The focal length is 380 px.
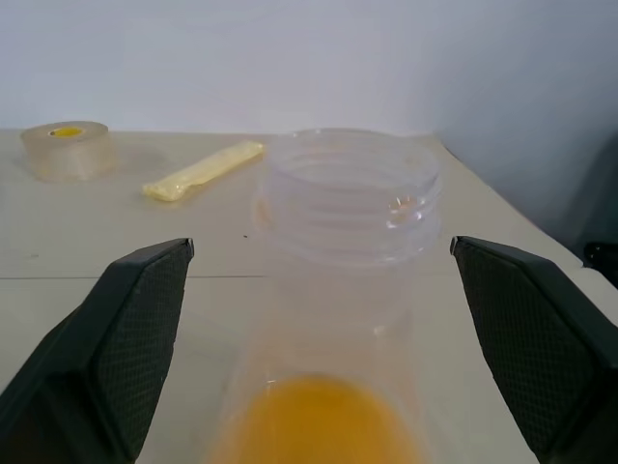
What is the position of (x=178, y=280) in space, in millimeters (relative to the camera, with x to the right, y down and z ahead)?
(-30, 12, 92)

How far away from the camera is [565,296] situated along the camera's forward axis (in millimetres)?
66

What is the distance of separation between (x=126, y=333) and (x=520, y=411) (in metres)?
0.075

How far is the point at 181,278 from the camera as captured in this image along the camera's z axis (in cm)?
9.5

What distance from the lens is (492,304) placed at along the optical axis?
8.3 cm

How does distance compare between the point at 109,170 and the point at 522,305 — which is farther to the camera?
the point at 109,170

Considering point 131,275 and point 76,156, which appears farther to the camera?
point 76,156

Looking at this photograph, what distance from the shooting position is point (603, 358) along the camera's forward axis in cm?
5.6

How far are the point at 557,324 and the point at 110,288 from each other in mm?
78

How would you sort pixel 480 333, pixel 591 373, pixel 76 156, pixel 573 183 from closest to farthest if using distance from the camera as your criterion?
pixel 591 373
pixel 480 333
pixel 76 156
pixel 573 183

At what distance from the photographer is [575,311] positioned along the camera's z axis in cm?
6.3

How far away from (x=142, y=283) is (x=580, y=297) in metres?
0.079

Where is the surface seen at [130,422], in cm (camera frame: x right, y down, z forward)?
(-3.0, 3.3, 6.6)

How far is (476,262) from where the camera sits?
3.57 inches

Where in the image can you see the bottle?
[338, 280]

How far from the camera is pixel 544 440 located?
6.7 cm

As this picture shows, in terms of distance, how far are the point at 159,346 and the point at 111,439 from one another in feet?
0.063

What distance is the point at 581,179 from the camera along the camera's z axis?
32.93 inches
